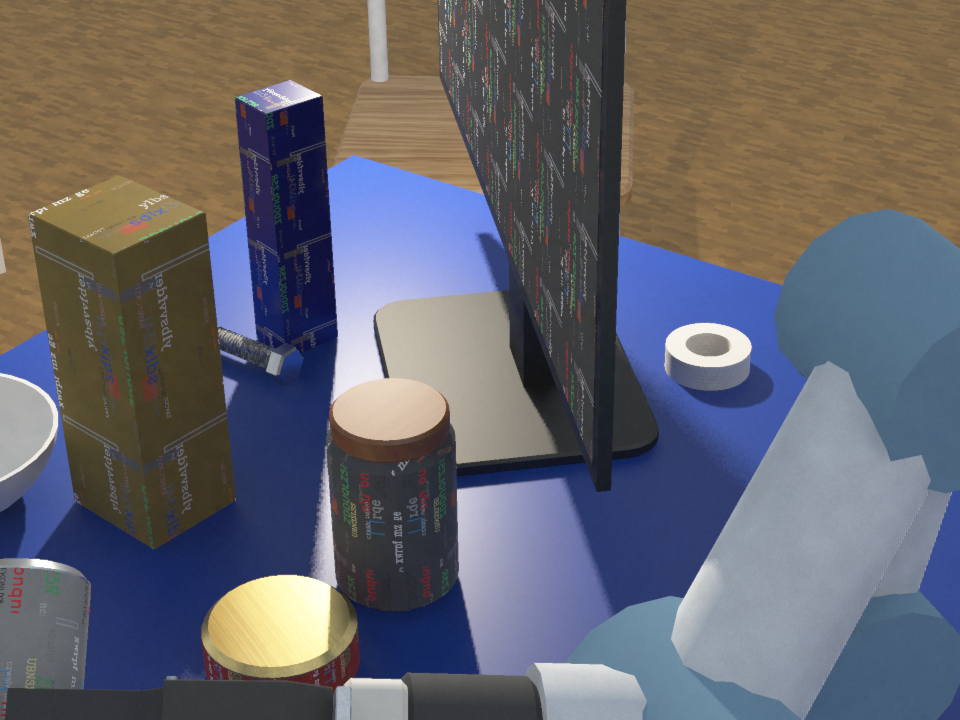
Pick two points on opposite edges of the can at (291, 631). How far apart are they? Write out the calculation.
Physical span ≈ 8.5 cm
Edge pixels: (203, 622), (358, 639)
Span in pixels = √((358 - 203)² + (639 - 622)²) = 156 px
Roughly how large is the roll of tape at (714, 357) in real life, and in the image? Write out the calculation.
Physical span ≈ 5.8 cm
Edge pixels: (665, 357), (750, 357)
Span in pixels = 750 - 665 = 85 px
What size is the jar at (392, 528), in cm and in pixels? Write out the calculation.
Physical span ≈ 13.4 cm
Edge pixels: (389, 378), (395, 611)
Span in pixels = √((395 - 389)² + (611 - 378)²) = 233 px
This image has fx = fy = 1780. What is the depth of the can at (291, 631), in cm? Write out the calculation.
Distance = focal length · physical span / span in pixels = 1780 · 8.5 / 156 = 97.0 cm
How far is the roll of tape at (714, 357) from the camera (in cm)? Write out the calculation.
Distance = focal length · physical span / span in pixels = 1780 · 5.8 / 85 = 121.5 cm
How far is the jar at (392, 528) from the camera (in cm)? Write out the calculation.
Distance = focal length · physical span / span in pixels = 1780 · 13.4 / 233 = 102.4 cm
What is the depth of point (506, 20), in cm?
107.6
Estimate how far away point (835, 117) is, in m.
3.841
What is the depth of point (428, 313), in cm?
130.1
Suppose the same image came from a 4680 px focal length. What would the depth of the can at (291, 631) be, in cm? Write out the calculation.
Distance = focal length · physical span / span in pixels = 4680 · 8.5 / 156 = 255.0 cm
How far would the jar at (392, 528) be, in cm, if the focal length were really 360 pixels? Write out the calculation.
Distance = focal length · physical span / span in pixels = 360 · 13.4 / 233 = 20.7 cm
